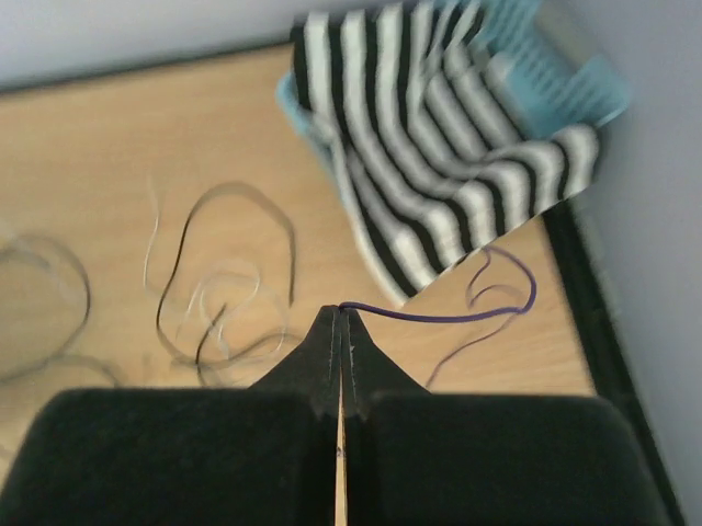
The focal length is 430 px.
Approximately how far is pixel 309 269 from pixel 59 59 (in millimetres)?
412

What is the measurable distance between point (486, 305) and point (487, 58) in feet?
0.98

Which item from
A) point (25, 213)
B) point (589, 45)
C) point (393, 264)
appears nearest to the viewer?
point (393, 264)

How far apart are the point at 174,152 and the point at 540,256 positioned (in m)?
0.43

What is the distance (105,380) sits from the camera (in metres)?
0.44

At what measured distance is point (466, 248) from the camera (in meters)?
0.44

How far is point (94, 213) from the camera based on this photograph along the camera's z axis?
19.27 inches

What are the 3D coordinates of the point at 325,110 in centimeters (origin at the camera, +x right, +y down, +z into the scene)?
(-3.0, -16.4, 45.2)

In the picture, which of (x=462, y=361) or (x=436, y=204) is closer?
(x=436, y=204)

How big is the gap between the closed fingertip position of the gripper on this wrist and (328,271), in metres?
0.32

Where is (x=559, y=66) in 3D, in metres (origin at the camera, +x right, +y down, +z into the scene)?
(0.222, -0.216, 0.461)

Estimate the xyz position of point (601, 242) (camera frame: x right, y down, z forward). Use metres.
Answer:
(0.282, -0.026, 0.487)

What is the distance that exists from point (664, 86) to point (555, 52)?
0.411 ft

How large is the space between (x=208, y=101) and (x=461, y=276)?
366 millimetres

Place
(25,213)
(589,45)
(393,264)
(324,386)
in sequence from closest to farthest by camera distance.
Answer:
(324,386) < (393,264) < (589,45) < (25,213)

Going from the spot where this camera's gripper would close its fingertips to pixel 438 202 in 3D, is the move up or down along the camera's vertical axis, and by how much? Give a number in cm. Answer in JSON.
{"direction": "up", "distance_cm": 7.8}

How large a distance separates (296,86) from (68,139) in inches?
11.71

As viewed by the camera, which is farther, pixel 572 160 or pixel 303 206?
pixel 303 206

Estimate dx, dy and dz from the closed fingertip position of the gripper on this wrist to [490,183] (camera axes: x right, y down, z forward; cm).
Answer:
(13.3, -9.5, 25.1)

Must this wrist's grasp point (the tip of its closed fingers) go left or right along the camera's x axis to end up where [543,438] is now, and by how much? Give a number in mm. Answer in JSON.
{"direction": "right", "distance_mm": 19}

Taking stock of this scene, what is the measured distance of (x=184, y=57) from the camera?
558 mm

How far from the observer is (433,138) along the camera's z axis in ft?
1.62

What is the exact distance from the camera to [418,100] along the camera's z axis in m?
0.49

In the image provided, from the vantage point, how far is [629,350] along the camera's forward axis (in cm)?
47.8

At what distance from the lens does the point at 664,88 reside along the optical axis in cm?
37.1

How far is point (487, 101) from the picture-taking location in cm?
50.7

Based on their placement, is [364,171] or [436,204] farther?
[364,171]
